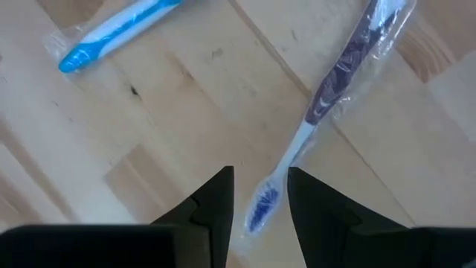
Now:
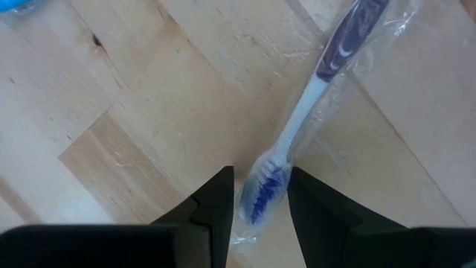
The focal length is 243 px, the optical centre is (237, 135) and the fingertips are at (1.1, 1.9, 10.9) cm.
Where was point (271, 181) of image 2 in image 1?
[268, 199]
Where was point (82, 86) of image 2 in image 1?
[122, 124]
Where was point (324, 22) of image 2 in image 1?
[309, 83]
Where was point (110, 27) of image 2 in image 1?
[145, 81]
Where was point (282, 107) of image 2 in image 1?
[277, 142]
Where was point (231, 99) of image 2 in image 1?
[236, 135]
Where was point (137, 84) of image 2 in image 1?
[163, 122]
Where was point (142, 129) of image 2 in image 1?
[166, 156]
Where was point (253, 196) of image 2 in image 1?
[252, 210]
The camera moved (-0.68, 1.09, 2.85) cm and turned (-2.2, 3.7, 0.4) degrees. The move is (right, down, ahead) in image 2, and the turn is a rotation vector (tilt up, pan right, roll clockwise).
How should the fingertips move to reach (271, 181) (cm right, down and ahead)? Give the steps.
Match in image 1: (268, 199)
Lens distortion: small
Without the rotation = (268, 199) rotated by (2.2, -3.7, -0.4) degrees = (252, 189)
Disparity in x = 252 − 271 = -19 px
Pixels from centre = 252 − 237 = 15 px
Depth = (focal length × move right − pixels from centre × move ahead) / disparity = (243 × (-0.68) − 15 × 2.85) / (-19) = (-165.24 − 42.75) / (-19) = -207.99 / (-19) = 10.9 cm
Right of the camera = (x − centre x) × depth / focal length = (271 − 237) × 10.9 / 243 = 1.5 cm
Down from the camera = (y − centre y) × depth / focal length = (181 − 135) × 10.9 / 243 = 2.1 cm
Offset = (right, down, depth) − fingertips = (1.5, 2.1, 10.9) − (1.1, 1.9, 10.9) = (0.4, 0.2, 0.0) cm
Between the fingers? yes
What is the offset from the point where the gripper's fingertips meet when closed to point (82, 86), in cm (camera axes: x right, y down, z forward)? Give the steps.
Match in image 1: (122, 124)
Lens distortion: small
Without the rotation = (122, 124) rotated by (2.2, -3.7, -0.4) degrees = (102, 115)
Disparity in y = 115 − 86 = 29 px
Pixels from centre = 115 − 135 = -20 px
Depth = (focal length × move down − pixels from centre × move ahead) / disparity = (243 × 1.09 − (-20) × 2.85) / 29 = (264.87 − (-57)) / 29 = 321.87 / 29 = 11.1 cm
Right of the camera = (x − centre x) × depth / focal length = (82 − 237) × 11.1 / 243 = -7.1 cm
Down from the camera = (y − centre y) × depth / focal length = (86 − 135) × 11.1 / 243 = -2.2 cm
Offset = (right, down, depth) − fingertips = (-7.1, -2.2, 11.1) − (1.1, 1.9, 10.9) = (-8.2, -4.1, 0.2) cm
Between the fingers? no
